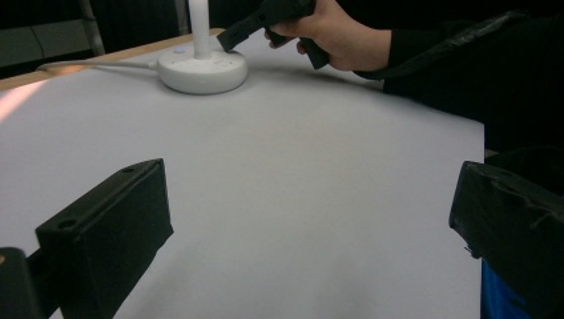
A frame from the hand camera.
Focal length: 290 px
Which is farther out, the point at (415, 196) or the point at (315, 254)?

The point at (415, 196).

Which is farther out, the point at (17, 194) or the point at (467, 108)?

The point at (467, 108).

Which is farther out, the point at (438, 88) or the point at (184, 213)?

The point at (438, 88).

